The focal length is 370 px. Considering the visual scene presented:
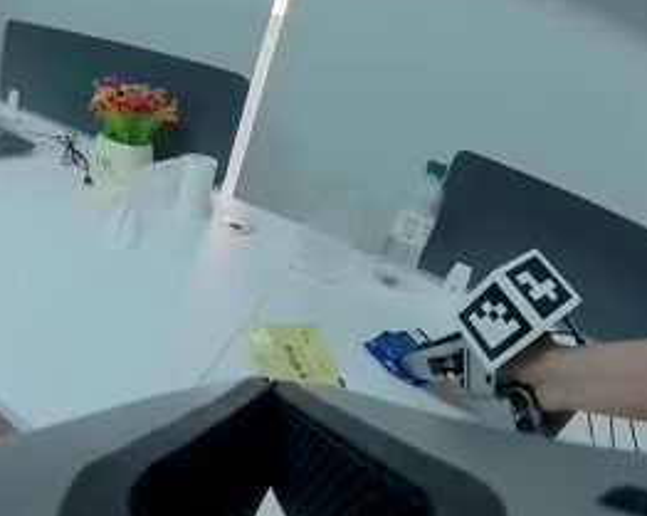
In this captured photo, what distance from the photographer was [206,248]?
542mm

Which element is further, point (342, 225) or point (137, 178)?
point (342, 225)

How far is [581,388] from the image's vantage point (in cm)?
29.2

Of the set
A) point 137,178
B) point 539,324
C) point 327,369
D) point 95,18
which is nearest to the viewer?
point 539,324

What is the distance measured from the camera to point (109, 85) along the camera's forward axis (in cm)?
58.3

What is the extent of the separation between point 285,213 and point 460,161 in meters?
0.55

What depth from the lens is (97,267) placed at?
0.40 metres

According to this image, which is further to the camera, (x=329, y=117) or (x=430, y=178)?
(x=329, y=117)

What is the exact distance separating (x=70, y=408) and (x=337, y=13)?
98.6cm

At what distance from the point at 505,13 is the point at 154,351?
1.00 meters

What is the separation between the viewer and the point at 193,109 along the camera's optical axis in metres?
0.69

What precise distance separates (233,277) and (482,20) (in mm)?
837

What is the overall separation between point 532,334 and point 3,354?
17.01 inches

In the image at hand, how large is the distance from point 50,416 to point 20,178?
0.47 metres

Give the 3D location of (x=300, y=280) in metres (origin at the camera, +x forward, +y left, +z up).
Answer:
(0.559, 0.034, -0.033)

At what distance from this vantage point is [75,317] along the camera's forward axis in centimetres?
32.1

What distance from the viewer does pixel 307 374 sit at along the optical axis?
379mm

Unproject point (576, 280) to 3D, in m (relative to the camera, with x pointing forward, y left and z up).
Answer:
(0.664, -0.481, -0.053)

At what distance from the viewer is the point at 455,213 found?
66.6 centimetres

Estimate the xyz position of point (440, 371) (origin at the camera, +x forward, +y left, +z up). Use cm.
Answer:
(39.5, -12.4, -12.1)

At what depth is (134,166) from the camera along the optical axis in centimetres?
62.1

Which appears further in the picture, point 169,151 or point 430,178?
point 169,151

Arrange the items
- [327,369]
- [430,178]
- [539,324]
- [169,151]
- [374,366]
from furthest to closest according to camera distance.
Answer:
[169,151] → [430,178] → [374,366] → [327,369] → [539,324]
